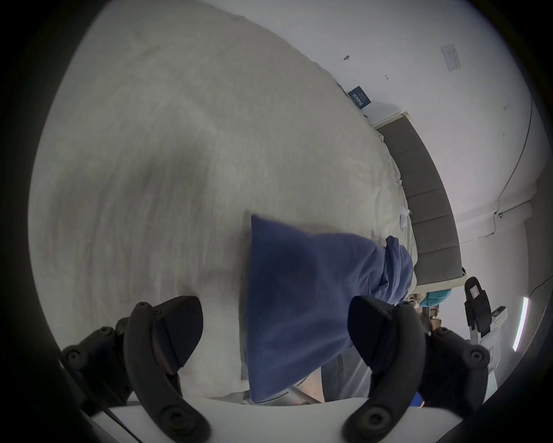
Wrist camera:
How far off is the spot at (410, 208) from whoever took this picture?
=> 70.3 cm
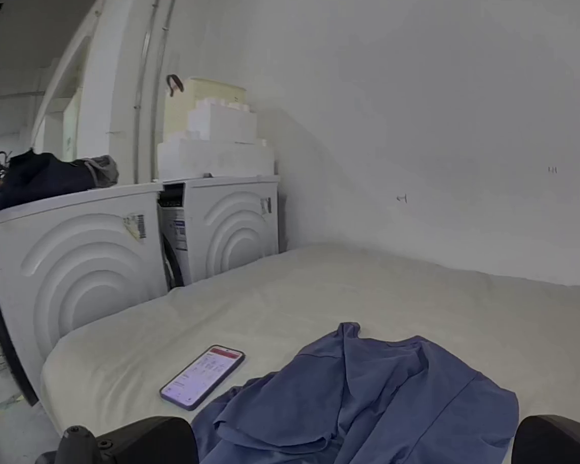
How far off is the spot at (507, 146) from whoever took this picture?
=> 89.7 cm
